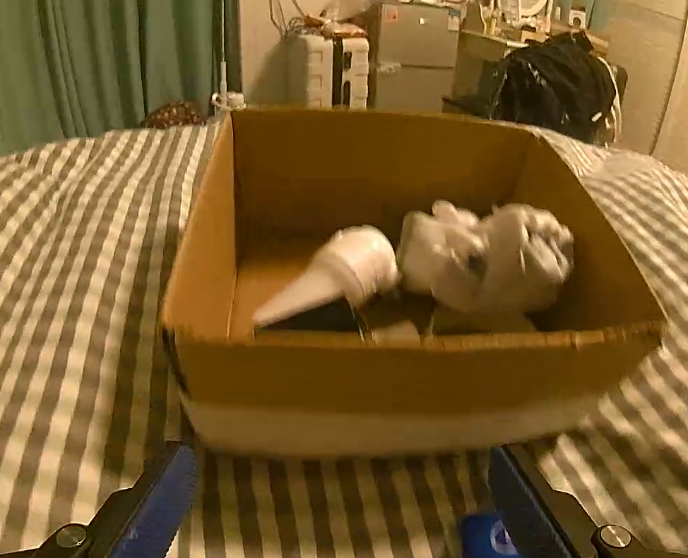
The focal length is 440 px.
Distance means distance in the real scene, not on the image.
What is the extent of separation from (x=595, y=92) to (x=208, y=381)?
57.75 inches

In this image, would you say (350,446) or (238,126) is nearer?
(350,446)

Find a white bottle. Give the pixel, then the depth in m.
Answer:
(337,276), 0.255 m

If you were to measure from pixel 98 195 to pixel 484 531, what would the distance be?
0.36m

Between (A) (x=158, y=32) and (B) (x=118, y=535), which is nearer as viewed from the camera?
(B) (x=118, y=535)

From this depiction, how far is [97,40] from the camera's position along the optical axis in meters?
1.59

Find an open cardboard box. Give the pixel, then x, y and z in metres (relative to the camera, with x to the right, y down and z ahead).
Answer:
(408, 386), at (0.023, 0.038, 0.151)

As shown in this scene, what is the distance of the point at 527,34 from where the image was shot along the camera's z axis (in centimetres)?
186.7

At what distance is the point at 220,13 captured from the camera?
5.754ft

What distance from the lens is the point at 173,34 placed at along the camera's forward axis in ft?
5.84

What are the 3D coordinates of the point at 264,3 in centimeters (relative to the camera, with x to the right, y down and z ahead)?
(-36.5, -131.9, 173.7)

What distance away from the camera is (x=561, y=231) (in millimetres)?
228

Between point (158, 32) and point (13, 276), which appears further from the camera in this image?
point (158, 32)

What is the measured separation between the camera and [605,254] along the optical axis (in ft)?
0.69

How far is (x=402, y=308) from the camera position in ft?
0.91

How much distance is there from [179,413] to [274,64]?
207.9cm

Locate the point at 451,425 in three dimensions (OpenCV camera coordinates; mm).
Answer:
(47, 63, 178)

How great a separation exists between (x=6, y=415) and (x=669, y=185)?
23.24 inches

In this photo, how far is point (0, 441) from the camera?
0.465 feet
